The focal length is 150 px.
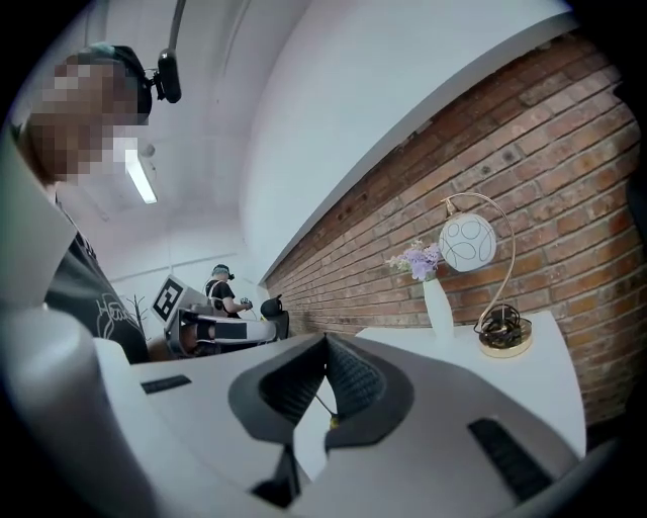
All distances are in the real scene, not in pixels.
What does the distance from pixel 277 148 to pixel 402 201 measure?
100.1 centimetres

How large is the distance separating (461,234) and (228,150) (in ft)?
8.500

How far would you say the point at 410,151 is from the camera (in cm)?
45.4

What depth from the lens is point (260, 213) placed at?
1.575m

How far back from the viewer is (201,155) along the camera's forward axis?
5.030 feet

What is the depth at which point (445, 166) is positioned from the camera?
14.96 inches

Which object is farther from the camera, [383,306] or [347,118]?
[383,306]

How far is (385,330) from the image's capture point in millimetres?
680

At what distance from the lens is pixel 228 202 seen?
2.683 m

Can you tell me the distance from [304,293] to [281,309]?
10.30 inches

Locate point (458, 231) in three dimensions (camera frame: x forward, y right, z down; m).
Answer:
(0.258, 0.278, -0.055)

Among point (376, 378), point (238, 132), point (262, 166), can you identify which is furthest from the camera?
point (238, 132)

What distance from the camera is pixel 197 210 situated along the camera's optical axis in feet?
8.194

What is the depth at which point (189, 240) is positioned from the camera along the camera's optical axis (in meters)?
2.329

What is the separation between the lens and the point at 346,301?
0.926m

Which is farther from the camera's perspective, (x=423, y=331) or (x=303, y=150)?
(x=303, y=150)

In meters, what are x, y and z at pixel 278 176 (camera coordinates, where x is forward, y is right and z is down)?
(1.042, -0.351, -0.608)

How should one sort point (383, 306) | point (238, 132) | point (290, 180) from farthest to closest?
1. point (238, 132)
2. point (290, 180)
3. point (383, 306)

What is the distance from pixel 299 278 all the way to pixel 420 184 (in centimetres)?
121.4

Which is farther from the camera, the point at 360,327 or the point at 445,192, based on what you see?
the point at 360,327

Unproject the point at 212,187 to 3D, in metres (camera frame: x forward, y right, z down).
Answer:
(2.163, -1.948, -1.211)

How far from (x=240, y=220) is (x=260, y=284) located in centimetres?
142.7

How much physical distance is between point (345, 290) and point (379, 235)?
16.47 inches
